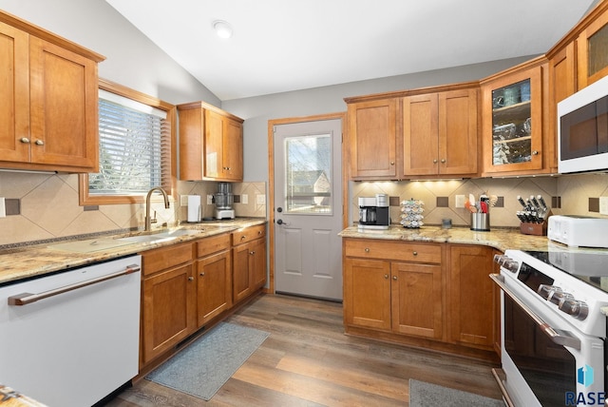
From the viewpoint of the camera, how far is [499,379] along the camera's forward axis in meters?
1.83

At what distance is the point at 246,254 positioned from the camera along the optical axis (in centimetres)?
314

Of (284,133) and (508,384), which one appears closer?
(508,384)

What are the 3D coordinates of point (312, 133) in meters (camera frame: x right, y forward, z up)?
(0.10, 3.35, 0.85)

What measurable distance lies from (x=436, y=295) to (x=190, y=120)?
2943mm

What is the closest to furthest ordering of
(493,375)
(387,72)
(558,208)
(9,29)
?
1. (9,29)
2. (493,375)
3. (558,208)
4. (387,72)

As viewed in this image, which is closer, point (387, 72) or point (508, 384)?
point (508, 384)

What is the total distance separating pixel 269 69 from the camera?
10.2 feet

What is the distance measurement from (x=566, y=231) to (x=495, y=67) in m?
1.74

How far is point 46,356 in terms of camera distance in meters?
1.34

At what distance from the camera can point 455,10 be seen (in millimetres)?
2135

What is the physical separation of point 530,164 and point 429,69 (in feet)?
4.53

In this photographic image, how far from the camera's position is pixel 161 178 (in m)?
2.93

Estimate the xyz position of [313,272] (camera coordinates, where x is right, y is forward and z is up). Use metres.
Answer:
(0.11, 3.37, -0.85)

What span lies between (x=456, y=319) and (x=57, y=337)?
259cm

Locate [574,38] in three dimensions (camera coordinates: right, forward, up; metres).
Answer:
(1.67, 1.69, 1.02)

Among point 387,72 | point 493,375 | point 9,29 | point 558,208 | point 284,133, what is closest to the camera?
point 9,29

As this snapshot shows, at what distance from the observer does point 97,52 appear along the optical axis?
2.06m

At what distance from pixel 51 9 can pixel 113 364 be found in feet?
8.10

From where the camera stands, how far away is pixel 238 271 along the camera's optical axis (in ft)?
9.80

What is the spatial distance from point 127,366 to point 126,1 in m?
2.81

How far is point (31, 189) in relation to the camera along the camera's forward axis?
6.08ft

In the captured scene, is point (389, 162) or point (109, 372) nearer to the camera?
point (109, 372)
